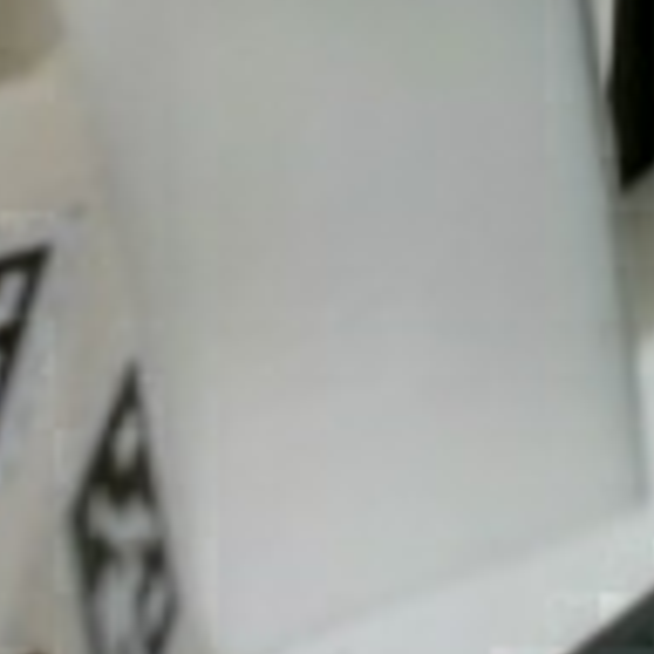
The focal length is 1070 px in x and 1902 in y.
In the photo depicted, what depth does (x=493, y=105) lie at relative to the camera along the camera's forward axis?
0.074 meters

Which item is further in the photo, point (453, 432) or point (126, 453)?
point (126, 453)

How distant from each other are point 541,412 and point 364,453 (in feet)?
0.044

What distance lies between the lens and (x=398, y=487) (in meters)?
0.082

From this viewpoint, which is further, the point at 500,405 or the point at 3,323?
the point at 3,323

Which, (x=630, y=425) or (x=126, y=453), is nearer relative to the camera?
(x=630, y=425)

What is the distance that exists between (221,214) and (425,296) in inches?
0.60

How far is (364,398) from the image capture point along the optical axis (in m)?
0.080

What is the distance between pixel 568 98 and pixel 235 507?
31 mm

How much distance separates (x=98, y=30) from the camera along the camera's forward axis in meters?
0.078

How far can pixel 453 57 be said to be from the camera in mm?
74

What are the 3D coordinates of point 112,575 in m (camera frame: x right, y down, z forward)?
(-0.022, 0.014, 0.117)

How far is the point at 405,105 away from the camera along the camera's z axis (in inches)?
2.97

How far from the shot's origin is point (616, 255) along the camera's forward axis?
0.251 ft

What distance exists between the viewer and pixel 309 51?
76 millimetres

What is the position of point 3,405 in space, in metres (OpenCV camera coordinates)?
(-0.033, 0.004, 0.116)

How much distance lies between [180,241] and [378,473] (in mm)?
18

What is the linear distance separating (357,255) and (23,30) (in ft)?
0.326

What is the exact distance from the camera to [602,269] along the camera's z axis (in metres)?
0.076

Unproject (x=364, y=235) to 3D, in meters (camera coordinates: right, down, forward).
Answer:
(0.003, -0.004, 0.078)
